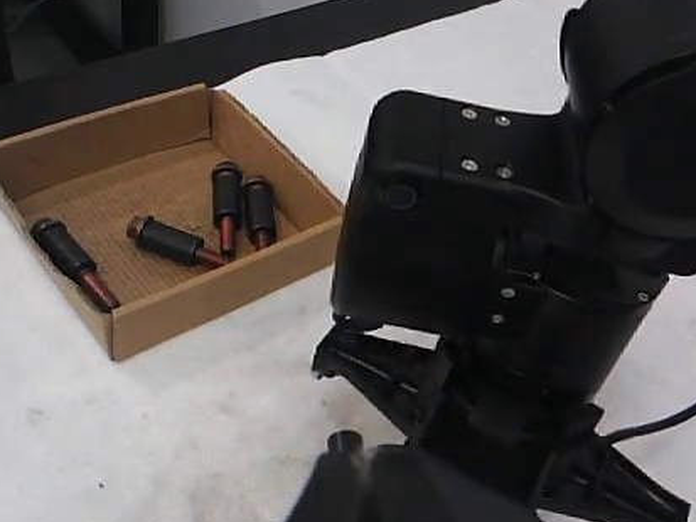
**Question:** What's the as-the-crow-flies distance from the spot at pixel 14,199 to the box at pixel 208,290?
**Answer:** 15.3 cm

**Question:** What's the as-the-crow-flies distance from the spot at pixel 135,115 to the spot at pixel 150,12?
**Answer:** 111.4 cm

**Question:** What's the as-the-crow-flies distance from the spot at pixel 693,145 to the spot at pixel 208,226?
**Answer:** 35.3 cm

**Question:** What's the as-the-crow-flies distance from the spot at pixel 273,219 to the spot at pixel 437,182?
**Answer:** 28.9 cm

